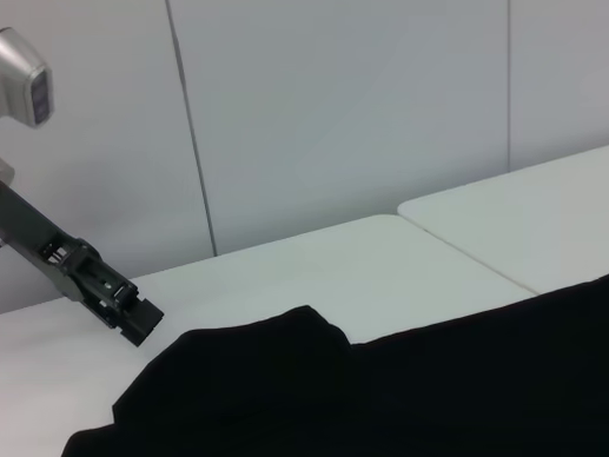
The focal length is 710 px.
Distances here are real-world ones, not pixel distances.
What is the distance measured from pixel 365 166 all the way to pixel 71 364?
41.4 centimetres

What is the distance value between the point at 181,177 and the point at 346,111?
0.20 m

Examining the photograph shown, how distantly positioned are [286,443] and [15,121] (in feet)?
1.44

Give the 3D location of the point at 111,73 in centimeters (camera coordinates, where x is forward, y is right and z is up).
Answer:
(72.1, -19.4, 15.6)

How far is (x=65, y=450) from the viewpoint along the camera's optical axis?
1.620 feet

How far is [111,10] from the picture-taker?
2.297 feet

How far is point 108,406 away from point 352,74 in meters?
0.46

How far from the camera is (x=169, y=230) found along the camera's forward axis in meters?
0.80

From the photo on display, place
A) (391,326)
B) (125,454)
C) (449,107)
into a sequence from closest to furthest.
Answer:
(125,454)
(391,326)
(449,107)

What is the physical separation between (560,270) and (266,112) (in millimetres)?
350

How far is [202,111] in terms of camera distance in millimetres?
765

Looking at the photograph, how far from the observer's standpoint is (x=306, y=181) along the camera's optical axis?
2.742 ft

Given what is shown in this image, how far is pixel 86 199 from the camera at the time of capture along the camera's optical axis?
757 mm

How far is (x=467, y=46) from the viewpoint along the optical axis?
0.85m

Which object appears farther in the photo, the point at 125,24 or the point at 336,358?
the point at 125,24

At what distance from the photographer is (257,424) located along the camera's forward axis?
489 millimetres

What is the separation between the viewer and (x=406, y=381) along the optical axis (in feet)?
1.69

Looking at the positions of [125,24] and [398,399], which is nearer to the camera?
[398,399]

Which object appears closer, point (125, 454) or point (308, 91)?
point (125, 454)

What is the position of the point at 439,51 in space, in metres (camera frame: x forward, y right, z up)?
(0.836, 0.158, 0.207)

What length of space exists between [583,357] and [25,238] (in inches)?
16.33

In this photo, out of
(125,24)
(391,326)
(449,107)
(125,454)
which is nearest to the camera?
(125,454)

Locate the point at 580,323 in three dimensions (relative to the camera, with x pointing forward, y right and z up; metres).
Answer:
(0.559, 0.214, -0.074)
